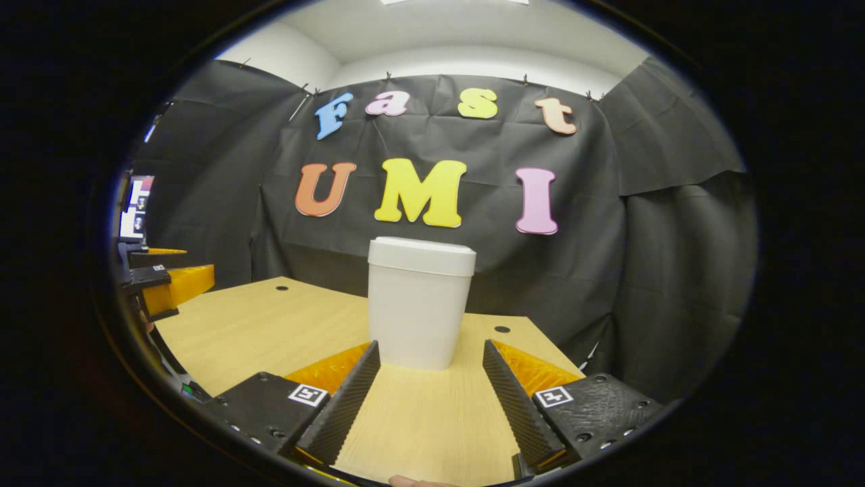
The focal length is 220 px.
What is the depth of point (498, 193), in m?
0.786
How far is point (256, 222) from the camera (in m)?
0.848
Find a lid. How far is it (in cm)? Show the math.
Pixel: (407, 254)
Edge pixels: (369, 249), (474, 263)
Size in the image = √((474 - 369)² + (263 - 249)²) = 106 px
Physical size ≈ 19.1 cm
Depth = focal length × physical size / size in the image = 220 × 19.1 / 106 = 39.6 cm
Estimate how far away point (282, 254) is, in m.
0.885
